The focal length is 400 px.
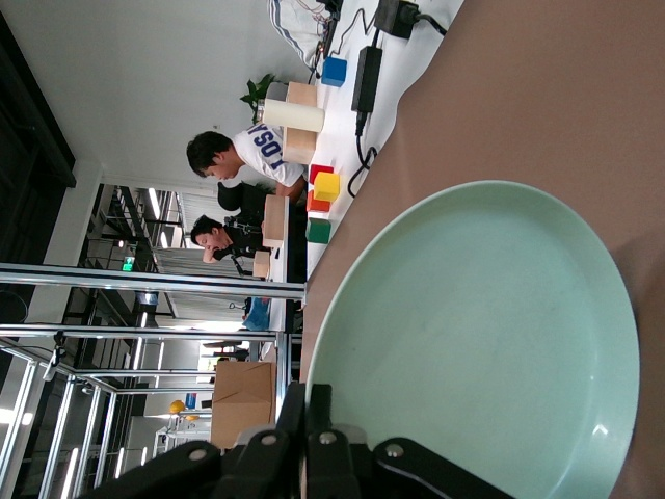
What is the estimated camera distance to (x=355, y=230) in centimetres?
72.0

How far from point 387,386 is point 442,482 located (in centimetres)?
7.2

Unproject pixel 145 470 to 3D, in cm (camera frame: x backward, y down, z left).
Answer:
(-10.2, 5.6, 4.9)

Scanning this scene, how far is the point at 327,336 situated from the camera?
151 mm

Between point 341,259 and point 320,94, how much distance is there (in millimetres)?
633

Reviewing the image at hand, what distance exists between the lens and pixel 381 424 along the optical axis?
0.17m

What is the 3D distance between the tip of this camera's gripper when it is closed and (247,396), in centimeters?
162.5

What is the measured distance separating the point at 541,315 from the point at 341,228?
0.65 m

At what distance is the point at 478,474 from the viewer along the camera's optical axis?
0.18m

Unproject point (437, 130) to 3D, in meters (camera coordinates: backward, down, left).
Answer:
(-0.444, -0.136, -0.113)

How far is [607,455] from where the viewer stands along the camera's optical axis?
0.579ft

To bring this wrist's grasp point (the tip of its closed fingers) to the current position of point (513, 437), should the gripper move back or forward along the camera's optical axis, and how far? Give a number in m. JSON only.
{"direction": "forward", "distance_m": 0.020}

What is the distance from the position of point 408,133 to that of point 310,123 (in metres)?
0.70

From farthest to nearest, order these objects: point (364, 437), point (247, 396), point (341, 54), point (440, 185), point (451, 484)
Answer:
1. point (247, 396)
2. point (341, 54)
3. point (440, 185)
4. point (364, 437)
5. point (451, 484)

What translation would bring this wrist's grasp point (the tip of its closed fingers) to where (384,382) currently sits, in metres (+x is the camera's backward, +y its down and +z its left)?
(-0.003, -0.009, -0.031)

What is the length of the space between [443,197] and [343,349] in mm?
71

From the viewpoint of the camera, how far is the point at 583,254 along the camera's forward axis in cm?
17.8

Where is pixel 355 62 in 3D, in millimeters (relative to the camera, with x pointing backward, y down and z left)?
(-866, -413, -43)

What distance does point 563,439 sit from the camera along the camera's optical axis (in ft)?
0.61

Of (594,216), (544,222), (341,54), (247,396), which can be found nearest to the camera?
(544,222)

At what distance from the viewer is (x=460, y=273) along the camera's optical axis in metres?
0.18

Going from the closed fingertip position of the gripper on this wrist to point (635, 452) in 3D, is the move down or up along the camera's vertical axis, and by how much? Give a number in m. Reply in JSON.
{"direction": "down", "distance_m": 0.038}

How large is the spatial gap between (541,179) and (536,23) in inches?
4.84

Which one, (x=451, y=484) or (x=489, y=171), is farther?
(x=489, y=171)

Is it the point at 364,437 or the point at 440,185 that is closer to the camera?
the point at 364,437

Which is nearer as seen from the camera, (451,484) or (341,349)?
(451,484)

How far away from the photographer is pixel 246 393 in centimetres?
166.8
